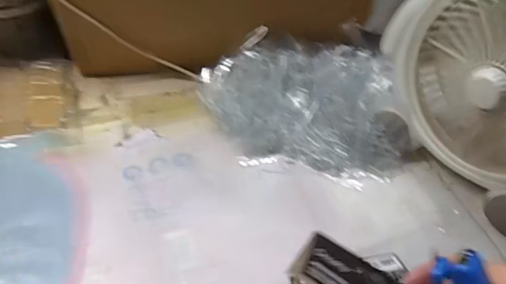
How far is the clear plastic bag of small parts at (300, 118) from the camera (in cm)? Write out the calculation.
Edges: (198, 87), (392, 102)
True size: about 23.1 cm
Size in pixels = sqrt((392 - 198)^2 + (102 - 87)^2) = 195 px
Focal length: about 430 px
Distance = focal length * true size / size in pixels = 430 * 23.1 / 195 = 50.9 cm
